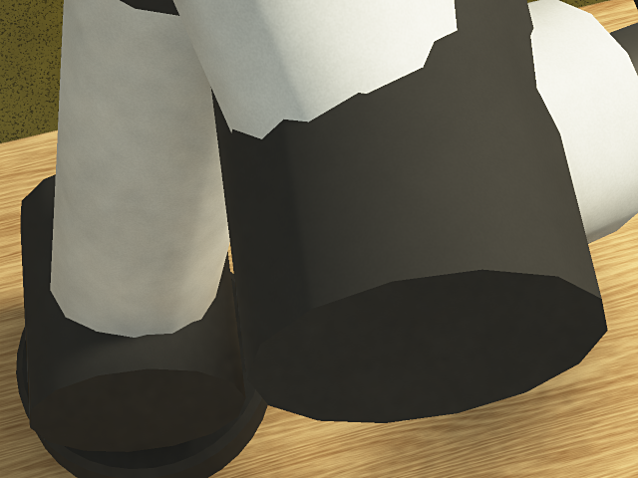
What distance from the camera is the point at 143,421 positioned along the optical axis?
72.6 centimetres

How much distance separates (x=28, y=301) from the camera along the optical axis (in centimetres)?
71.7

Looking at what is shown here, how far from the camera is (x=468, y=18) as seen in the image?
423 mm

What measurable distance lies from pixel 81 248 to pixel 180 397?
0.371ft

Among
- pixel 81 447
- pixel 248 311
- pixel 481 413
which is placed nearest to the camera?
pixel 248 311

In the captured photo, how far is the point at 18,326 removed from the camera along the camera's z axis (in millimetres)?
839

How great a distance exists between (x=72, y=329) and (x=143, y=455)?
0.109m

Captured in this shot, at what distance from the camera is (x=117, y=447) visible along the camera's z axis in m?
0.752

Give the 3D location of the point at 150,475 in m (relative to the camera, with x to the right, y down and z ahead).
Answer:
(-0.088, 0.123, 0.764)

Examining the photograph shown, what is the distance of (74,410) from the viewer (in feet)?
2.302

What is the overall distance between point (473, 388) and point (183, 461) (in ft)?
1.117

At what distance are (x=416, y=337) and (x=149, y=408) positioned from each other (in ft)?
1.064

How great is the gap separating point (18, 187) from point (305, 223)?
0.517m

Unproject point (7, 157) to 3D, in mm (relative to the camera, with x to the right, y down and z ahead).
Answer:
(-189, -49, 892)

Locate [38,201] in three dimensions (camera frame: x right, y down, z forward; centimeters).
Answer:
(-13.9, -1.9, 73.0)

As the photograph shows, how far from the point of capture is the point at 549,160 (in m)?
0.416

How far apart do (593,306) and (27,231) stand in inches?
15.46

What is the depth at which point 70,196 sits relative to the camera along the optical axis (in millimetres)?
600

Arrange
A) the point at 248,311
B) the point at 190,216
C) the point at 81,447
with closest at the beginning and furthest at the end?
the point at 248,311 < the point at 190,216 < the point at 81,447

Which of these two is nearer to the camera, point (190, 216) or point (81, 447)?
point (190, 216)

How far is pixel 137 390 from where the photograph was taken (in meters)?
0.691

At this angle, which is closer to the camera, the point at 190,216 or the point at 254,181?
the point at 254,181
